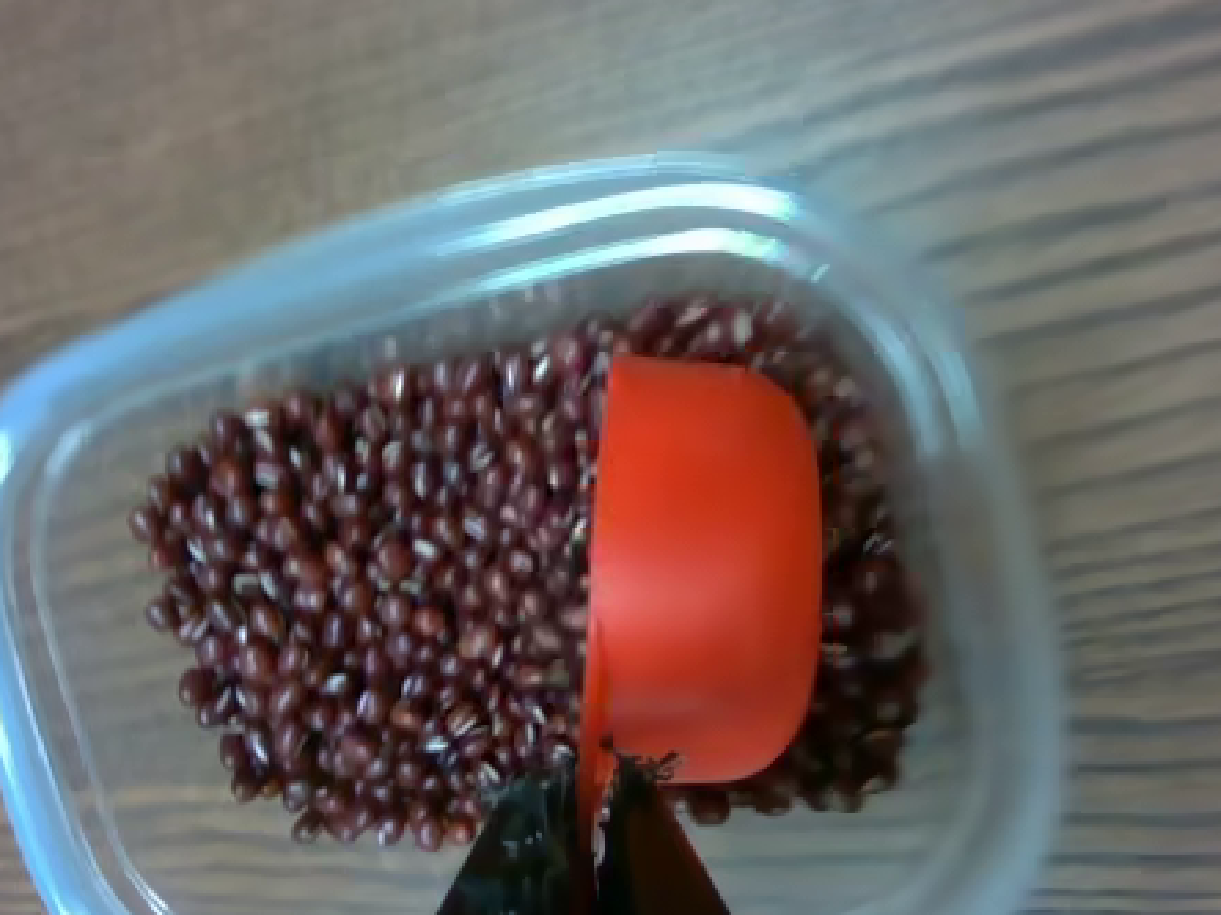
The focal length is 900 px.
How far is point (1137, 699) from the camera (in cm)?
17.1
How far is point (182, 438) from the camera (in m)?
0.21
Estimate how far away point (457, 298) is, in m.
0.19
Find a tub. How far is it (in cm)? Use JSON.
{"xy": [39, 468], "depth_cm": 22.1}
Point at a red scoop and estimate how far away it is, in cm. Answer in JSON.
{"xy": [697, 561], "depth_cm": 11.4}
